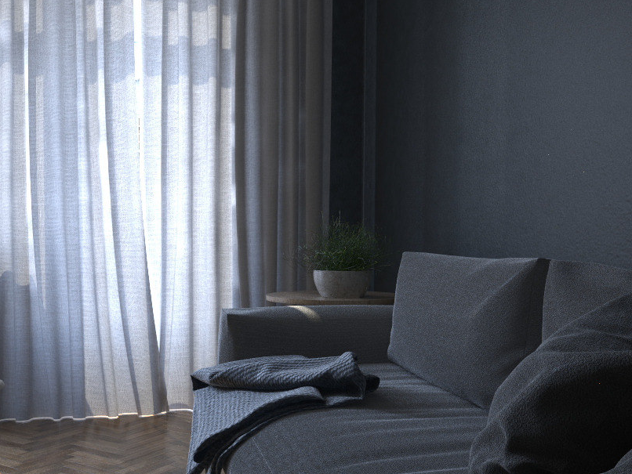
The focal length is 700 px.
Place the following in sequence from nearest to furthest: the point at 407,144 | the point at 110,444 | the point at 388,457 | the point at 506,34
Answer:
1. the point at 388,457
2. the point at 506,34
3. the point at 110,444
4. the point at 407,144

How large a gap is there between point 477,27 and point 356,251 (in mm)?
954

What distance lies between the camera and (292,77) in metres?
3.50

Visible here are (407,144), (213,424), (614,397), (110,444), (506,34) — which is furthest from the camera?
(407,144)

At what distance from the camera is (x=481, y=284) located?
5.65 feet

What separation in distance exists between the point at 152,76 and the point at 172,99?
146 millimetres

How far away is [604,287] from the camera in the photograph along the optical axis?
1.31 meters

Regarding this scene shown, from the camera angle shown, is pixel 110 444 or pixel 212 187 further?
pixel 212 187

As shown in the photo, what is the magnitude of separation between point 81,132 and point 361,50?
1.54 meters

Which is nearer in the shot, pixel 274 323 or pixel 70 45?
pixel 274 323

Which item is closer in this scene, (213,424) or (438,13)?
(213,424)

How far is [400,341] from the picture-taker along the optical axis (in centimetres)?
210

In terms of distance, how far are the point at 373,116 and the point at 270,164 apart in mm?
623

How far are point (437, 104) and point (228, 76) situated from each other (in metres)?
1.11

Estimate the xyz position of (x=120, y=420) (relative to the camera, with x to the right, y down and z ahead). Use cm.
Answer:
(-90, 85, 321)

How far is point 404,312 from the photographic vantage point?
2.09 metres

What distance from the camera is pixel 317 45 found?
3550 millimetres

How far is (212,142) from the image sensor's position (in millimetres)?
3462

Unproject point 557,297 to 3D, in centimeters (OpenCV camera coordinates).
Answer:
(48, 12, 137)

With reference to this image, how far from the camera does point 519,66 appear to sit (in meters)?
2.23

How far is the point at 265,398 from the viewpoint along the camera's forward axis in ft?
5.94

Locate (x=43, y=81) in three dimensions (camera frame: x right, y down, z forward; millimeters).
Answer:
(-1241, -706, 3242)

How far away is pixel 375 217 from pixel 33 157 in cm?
166
